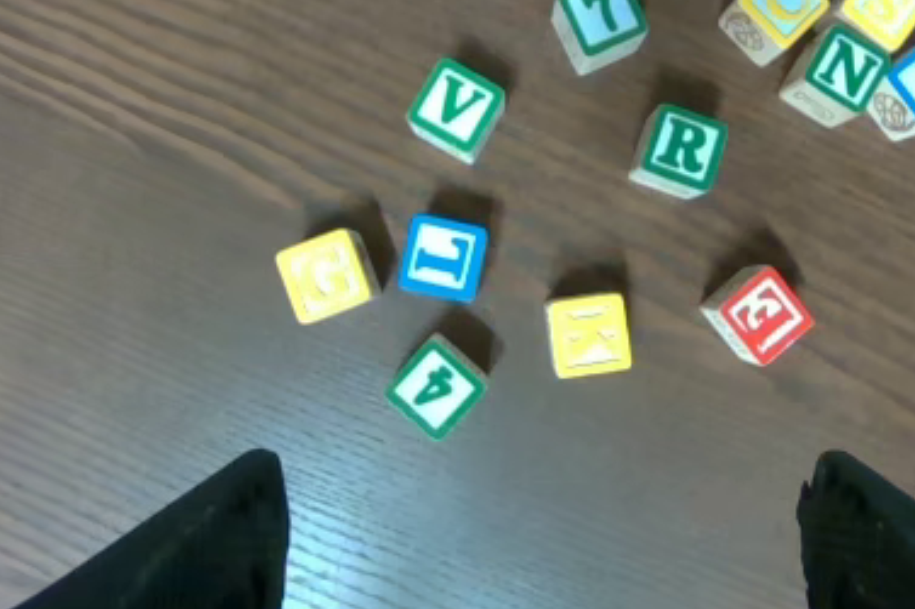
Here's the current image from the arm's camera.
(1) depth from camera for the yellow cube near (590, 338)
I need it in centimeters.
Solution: 31.4
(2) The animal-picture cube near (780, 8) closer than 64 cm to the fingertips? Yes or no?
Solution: yes
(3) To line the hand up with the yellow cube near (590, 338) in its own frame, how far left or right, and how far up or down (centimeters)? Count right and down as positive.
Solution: 2.1, 10.9
